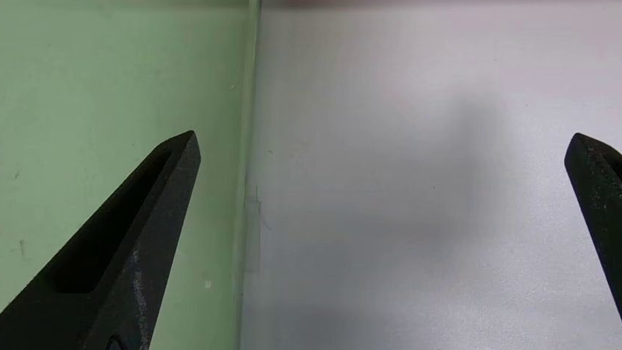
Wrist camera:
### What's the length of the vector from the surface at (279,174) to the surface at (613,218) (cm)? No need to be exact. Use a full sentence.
A straight line from the surface at (279,174) to the surface at (613,218) would be 13 centimeters long.

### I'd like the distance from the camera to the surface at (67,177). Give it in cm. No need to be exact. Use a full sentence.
From the viewpoint of this photo, the surface at (67,177) is 22 centimeters away.

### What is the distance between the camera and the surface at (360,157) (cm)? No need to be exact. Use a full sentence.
The distance between the camera and the surface at (360,157) comes out to 20 centimeters.

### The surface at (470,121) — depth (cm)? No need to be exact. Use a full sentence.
Looking through the camera, the surface at (470,121) is about 20 centimeters away.

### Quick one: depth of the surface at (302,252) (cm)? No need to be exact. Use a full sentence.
From where the picture was taken, the surface at (302,252) is about 20 centimeters away.

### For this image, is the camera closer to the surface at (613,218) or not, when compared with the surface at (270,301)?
Yes.

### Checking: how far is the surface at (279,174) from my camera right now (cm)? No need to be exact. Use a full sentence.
In this image, the depth of the surface at (279,174) is roughly 21 centimeters.

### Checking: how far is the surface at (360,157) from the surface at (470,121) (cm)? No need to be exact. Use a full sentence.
As the crow flies, the surface at (360,157) to the surface at (470,121) is 5 centimeters.

